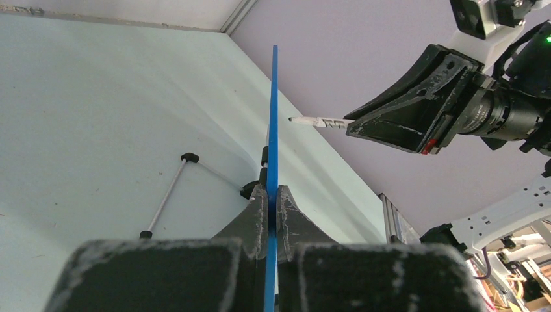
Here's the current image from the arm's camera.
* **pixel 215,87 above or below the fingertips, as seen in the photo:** Above
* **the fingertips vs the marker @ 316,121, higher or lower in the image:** Lower
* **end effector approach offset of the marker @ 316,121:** 135 mm
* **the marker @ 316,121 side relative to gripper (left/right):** Right
